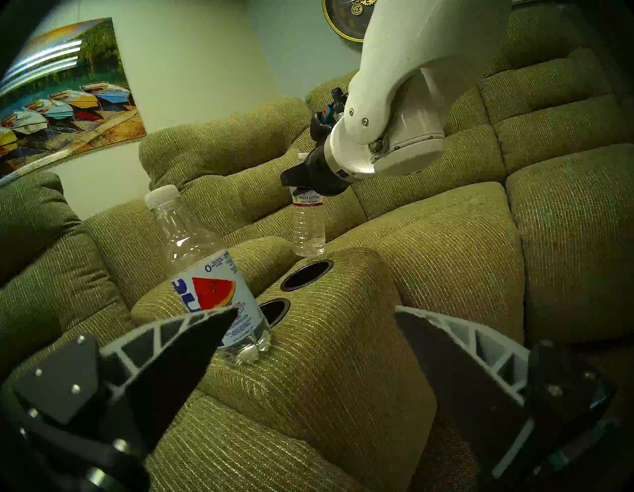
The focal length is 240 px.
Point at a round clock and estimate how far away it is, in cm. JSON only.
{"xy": [346, 16], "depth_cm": 125.7}
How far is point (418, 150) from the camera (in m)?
0.209
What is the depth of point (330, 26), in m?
1.312
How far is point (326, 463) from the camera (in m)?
0.224
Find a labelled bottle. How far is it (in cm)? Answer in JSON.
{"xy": [205, 277], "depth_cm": 22.9}
